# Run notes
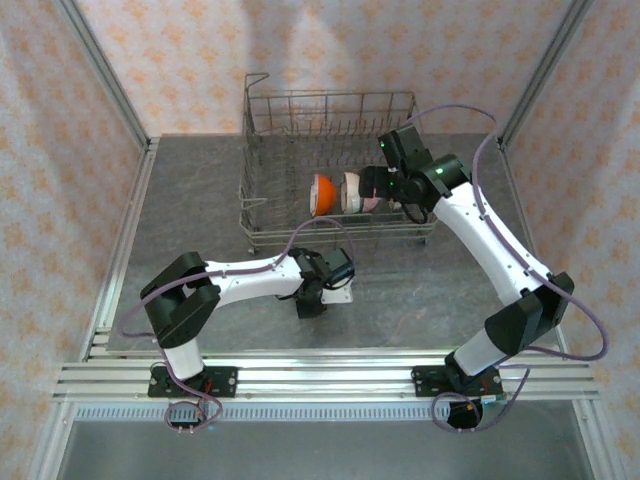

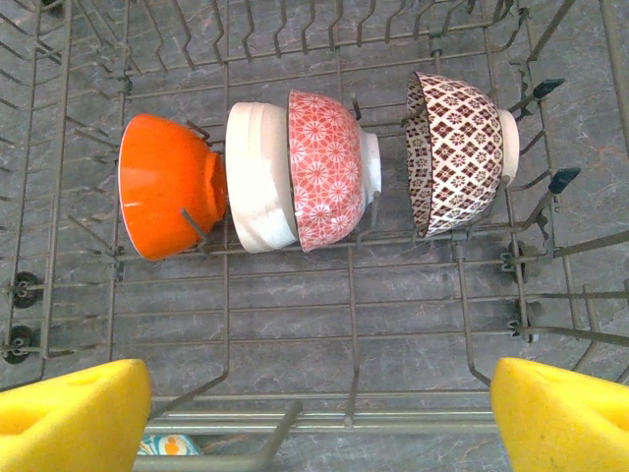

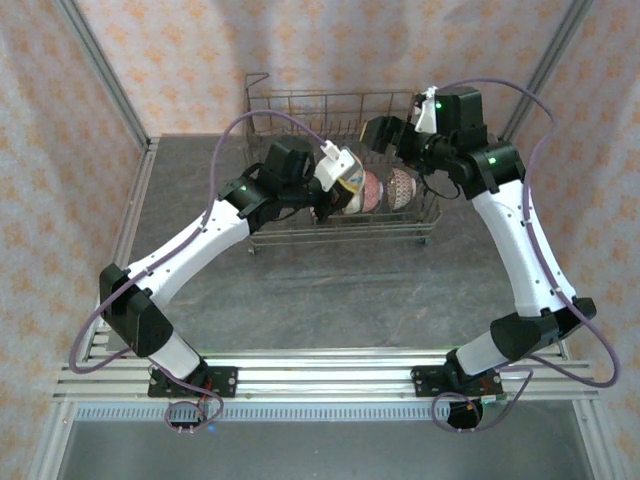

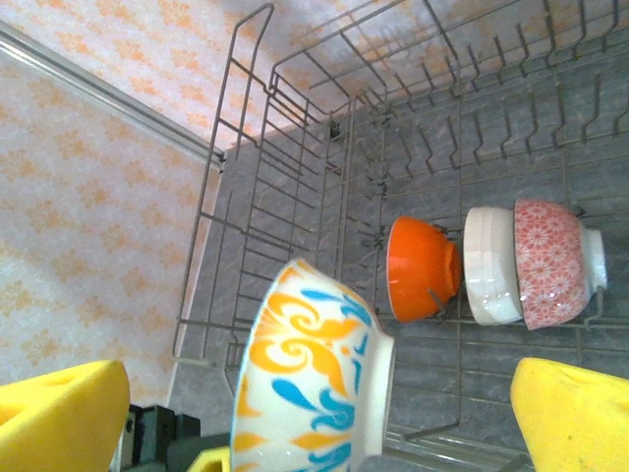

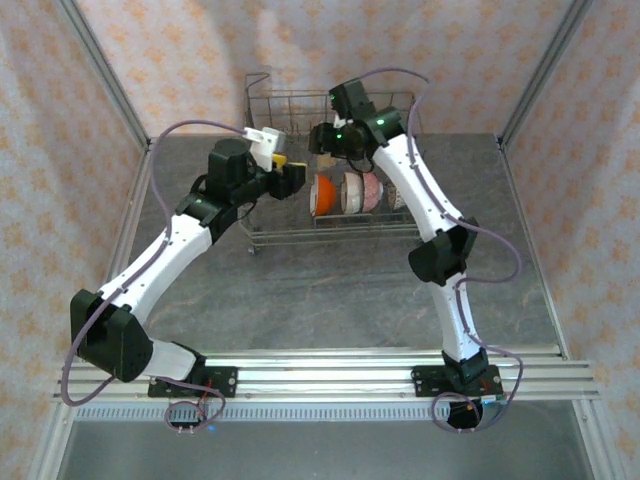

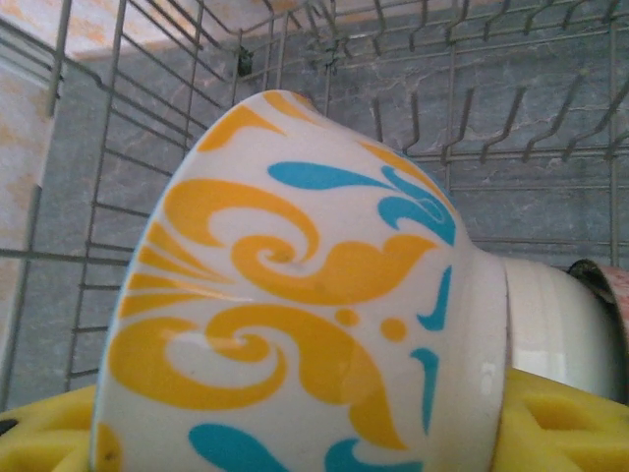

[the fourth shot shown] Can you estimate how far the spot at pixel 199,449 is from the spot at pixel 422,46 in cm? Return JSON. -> {"result_cm": 53.4}
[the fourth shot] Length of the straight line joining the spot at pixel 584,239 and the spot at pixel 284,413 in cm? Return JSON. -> {"result_cm": 27.2}
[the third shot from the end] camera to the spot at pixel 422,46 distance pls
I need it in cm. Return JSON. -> {"result_cm": 52.2}
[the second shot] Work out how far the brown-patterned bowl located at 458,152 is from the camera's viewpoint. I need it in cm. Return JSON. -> {"result_cm": 22.3}
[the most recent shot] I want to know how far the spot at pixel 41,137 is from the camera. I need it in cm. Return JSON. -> {"result_cm": 60.9}
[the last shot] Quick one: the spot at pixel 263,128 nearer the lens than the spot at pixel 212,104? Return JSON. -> {"result": true}
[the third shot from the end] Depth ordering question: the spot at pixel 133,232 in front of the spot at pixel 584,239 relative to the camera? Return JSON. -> {"result": false}
